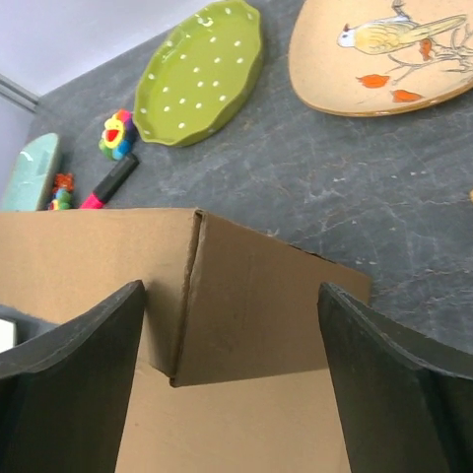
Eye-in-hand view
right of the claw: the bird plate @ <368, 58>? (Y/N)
Y
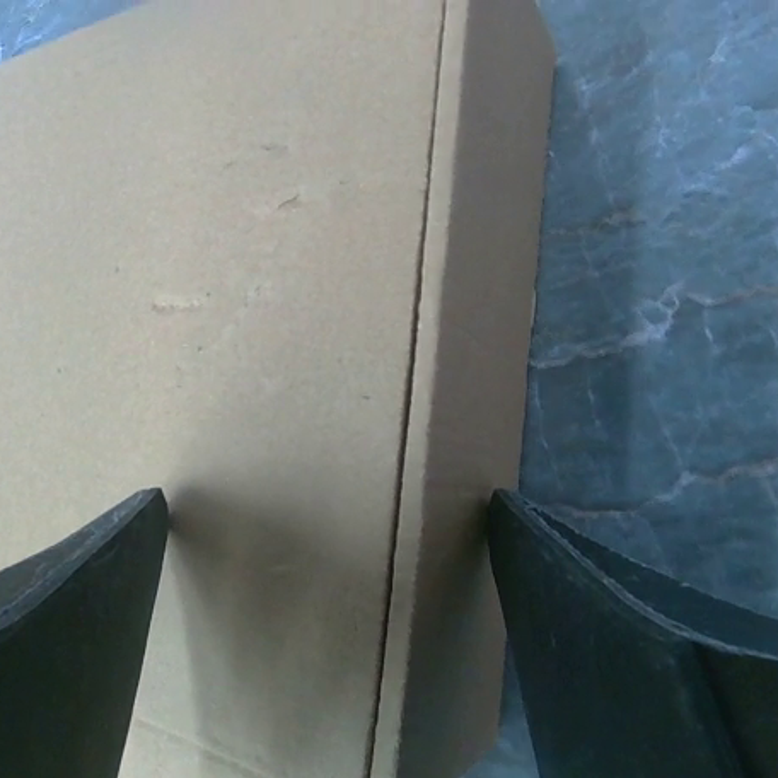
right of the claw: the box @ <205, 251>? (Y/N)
N
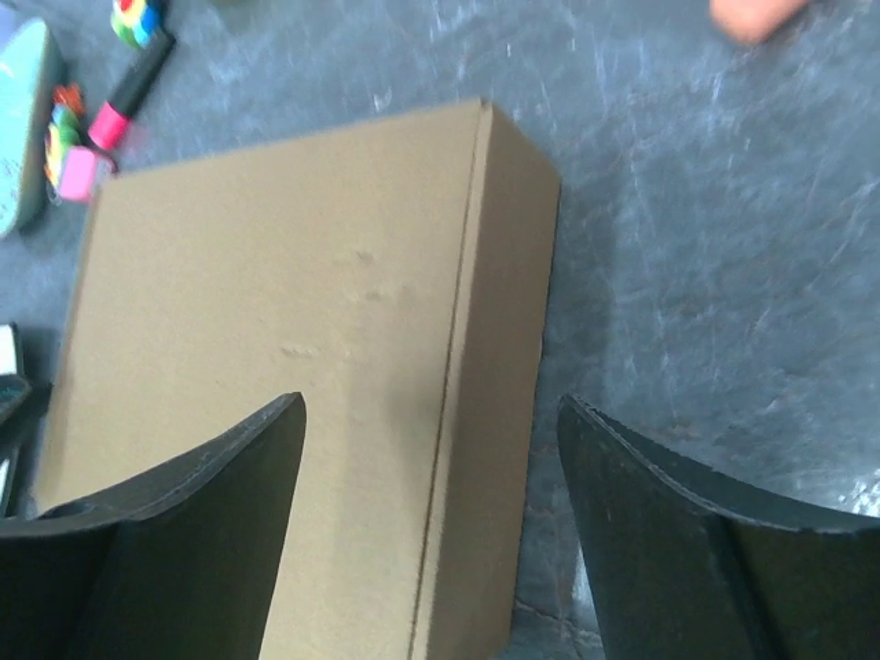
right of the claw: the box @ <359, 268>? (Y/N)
N
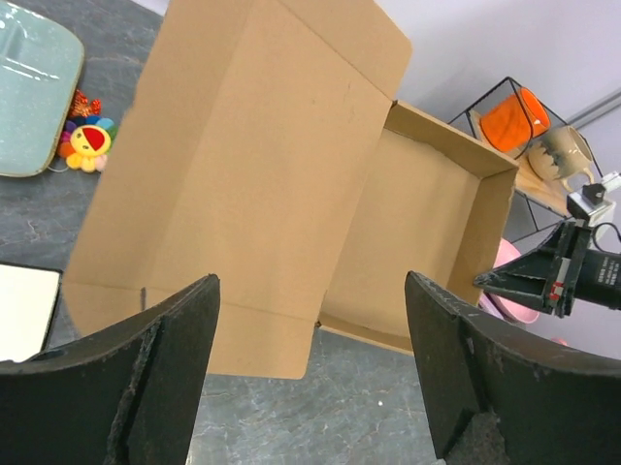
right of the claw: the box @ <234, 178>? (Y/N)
N
